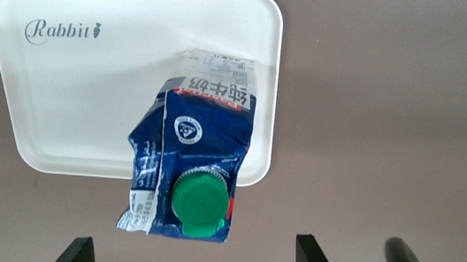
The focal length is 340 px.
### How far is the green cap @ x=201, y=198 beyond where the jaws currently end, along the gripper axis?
I'd say 0.9 in.

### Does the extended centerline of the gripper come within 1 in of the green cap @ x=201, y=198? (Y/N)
Y.

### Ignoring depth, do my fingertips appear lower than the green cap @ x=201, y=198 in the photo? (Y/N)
Y.

